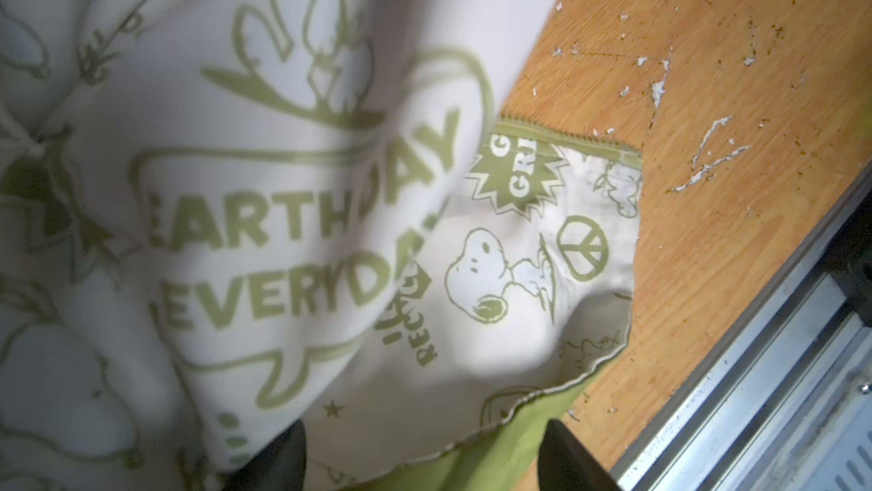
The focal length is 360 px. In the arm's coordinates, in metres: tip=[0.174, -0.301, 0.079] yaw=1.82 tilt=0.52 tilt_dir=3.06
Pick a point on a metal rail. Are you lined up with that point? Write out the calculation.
Metal rail: at (772, 410)
Spot straight below the gripper: (385, 360)
Offset right in the image: about 0.222 m
Offset up in the image: about -0.040 m
Image right, in the arm's axes = (cos(yaw), sin(yaw)) = (cos(1.82), sin(1.82)) = (-0.247, 0.969)
Image up, in the arm's axes = (-sin(yaw), cos(yaw)) = (-0.969, -0.247)
Move = offset right * image right + offset up * image up = 0.222 * (-0.247, 0.969) + (-0.040) * (-0.969, -0.247) = (-0.016, 0.225) m
New position = tip + move = (0.174, -0.301) + (-0.016, 0.225) = (0.158, -0.076) m
Distance to move = sqrt((-0.016)^2 + 0.225^2) = 0.226 m
Lined up (within 0.02 m)? 0.226 >= 0.02, so no
